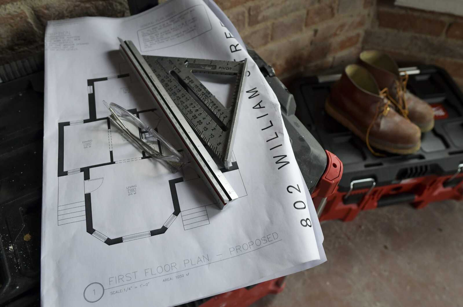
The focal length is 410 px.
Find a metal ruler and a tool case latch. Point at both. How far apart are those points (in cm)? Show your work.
Metal ruler: at (194, 109), depth ~ 62.6 cm
Tool case latch: at (361, 182), depth ~ 92.2 cm
Difference in the image plane ~ 37.1 cm
Depth difference = 92.2 - 62.6 = 29.6 cm
Straight-line distance = sqrt(difference in the image plane**2 + depth difference**2) = sqrt(37.1**2 + 29.6**2) = 47.5 cm
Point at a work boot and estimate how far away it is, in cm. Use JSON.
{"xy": [370, 113], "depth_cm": 93.3}
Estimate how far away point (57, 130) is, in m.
0.625
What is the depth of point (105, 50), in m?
0.710
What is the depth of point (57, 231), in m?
0.547
